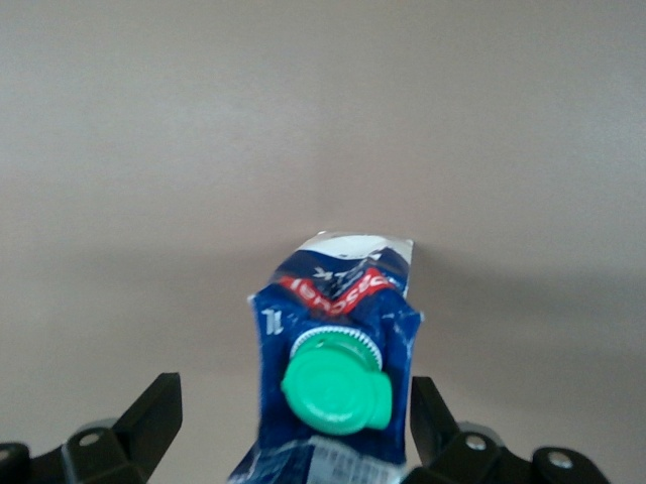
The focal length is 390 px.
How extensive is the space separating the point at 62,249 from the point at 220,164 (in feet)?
0.601

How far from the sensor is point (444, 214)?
29.3 cm

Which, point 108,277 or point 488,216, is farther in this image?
point 108,277

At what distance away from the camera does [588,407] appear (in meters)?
0.290

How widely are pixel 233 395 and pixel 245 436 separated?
40 millimetres

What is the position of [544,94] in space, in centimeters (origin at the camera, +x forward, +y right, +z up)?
(26.9, 15.2, 10.4)

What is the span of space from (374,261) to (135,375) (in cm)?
30.0

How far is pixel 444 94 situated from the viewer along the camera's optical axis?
11.09 inches

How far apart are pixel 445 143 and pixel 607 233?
0.129 metres

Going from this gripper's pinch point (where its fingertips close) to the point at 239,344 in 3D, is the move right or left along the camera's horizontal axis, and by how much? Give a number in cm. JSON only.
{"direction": "left", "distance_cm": 6.5}

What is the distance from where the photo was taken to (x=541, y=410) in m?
0.298

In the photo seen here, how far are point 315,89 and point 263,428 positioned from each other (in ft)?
0.811

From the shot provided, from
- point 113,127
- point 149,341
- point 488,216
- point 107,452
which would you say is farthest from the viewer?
point 149,341

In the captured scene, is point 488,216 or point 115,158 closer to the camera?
point 488,216

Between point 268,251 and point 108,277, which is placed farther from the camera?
point 108,277

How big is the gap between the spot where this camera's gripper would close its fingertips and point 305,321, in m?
0.047

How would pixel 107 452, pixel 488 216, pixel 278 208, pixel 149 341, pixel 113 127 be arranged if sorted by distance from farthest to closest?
pixel 149 341
pixel 113 127
pixel 278 208
pixel 488 216
pixel 107 452

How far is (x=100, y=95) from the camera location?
1.107ft

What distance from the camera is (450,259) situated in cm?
29.7

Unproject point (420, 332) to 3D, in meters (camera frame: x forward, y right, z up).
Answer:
(0.309, 0.075, -0.070)

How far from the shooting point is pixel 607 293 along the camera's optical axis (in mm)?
277

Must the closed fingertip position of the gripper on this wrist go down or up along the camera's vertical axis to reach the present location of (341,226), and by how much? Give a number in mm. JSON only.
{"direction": "up", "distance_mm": 73}

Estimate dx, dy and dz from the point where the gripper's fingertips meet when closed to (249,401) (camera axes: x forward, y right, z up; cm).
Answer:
(18.5, -5.7, -8.2)

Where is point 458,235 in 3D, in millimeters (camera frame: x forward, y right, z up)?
(293, 100, 6)

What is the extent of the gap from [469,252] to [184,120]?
0.832 feet

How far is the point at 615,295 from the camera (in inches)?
10.88

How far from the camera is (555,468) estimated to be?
94 millimetres
